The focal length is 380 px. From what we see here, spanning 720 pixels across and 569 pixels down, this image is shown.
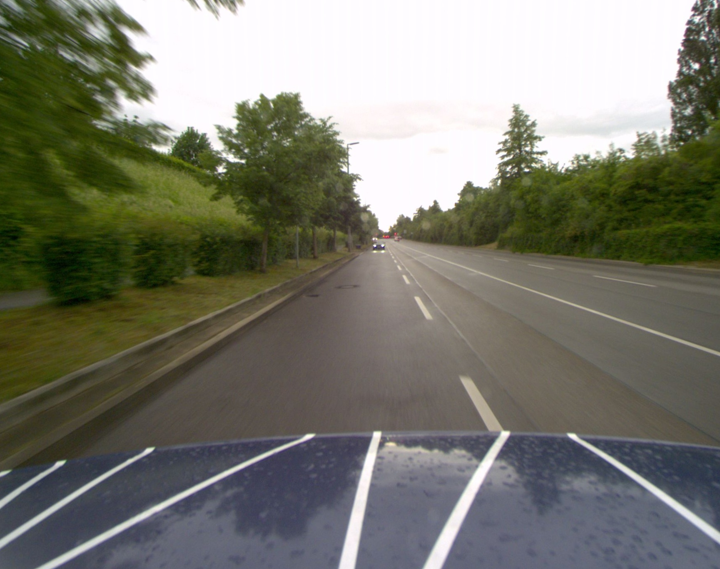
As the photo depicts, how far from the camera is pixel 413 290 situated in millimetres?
12504

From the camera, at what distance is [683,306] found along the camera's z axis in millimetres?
8325

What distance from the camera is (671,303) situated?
8580 millimetres

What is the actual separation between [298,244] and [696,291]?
16064 mm

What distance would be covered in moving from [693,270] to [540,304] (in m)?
8.64

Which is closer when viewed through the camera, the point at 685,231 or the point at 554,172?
the point at 685,231

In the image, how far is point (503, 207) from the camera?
127 ft

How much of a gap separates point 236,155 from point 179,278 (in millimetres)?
4922

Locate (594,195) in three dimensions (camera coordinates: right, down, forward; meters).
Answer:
(13.89, -5.24, 21.28)

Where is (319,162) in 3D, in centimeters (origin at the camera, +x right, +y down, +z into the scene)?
(-127, -385, 1163)

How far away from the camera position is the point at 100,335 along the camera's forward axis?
5.50 meters

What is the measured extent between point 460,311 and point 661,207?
561 inches

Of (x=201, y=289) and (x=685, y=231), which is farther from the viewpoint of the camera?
(x=685, y=231)

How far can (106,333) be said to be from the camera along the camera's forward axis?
18.9 ft

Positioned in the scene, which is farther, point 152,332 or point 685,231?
point 685,231

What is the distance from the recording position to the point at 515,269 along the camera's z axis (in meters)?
18.1

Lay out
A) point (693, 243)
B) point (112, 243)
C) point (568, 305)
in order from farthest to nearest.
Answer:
point (693, 243)
point (568, 305)
point (112, 243)

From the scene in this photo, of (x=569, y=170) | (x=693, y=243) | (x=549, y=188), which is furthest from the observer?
(x=569, y=170)

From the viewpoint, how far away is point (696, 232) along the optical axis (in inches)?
533

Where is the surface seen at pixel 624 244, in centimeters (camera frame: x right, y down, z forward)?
(1235, -187, 1694)

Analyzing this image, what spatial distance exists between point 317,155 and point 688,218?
15.3 m

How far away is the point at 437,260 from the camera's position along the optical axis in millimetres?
26681

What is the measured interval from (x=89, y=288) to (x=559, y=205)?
25.3m
